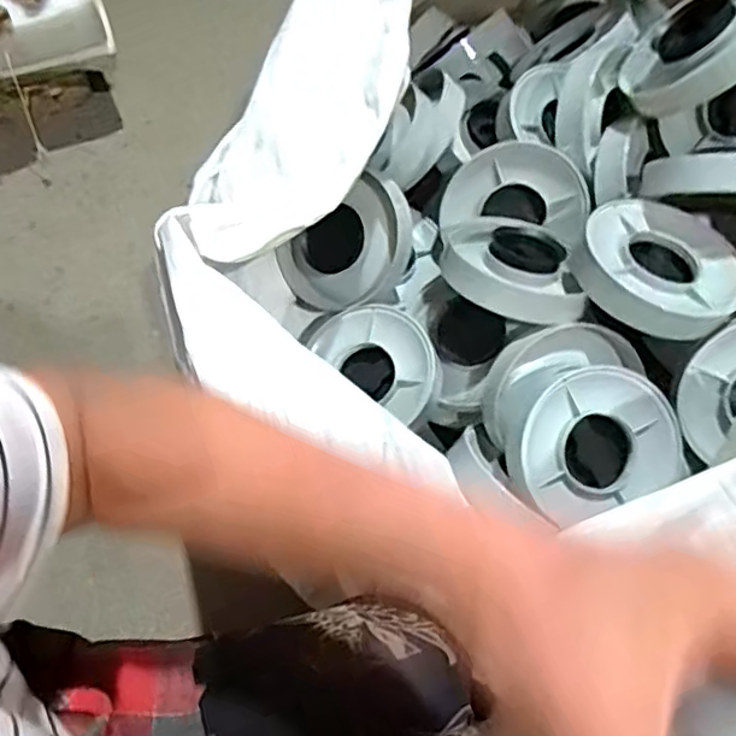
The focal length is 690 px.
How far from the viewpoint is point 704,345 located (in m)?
0.687

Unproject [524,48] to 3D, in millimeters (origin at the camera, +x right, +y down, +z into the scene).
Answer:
(214, -451, 1057)

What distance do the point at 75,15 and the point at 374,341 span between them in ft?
2.416

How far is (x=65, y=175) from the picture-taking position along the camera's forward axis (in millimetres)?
1157

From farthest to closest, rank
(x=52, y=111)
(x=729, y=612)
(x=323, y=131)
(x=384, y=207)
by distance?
(x=52, y=111)
(x=384, y=207)
(x=323, y=131)
(x=729, y=612)

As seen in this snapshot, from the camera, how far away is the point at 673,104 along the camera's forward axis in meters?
0.764

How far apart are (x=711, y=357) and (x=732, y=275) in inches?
3.32

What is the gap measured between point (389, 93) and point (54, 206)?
73.4 cm

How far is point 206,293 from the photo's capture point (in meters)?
0.546

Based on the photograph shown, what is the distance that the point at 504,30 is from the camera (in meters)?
0.889

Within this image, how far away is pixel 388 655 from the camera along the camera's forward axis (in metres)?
0.359

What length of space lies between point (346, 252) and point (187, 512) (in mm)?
555

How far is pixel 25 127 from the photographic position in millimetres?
1225

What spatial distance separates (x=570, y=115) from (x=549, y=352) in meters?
0.274

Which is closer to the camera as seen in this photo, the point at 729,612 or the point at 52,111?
the point at 729,612

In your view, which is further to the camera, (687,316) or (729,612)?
(687,316)

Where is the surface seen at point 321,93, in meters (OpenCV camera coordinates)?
(-0.050, -0.260, 0.680)

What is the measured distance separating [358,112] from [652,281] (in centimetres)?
31.7

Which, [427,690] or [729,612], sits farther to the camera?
[427,690]

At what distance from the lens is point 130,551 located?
80.8 centimetres

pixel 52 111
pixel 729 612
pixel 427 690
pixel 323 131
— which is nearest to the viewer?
pixel 729 612

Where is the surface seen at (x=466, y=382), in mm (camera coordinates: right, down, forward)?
(99, 18, 746)

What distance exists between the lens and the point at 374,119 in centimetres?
67.1
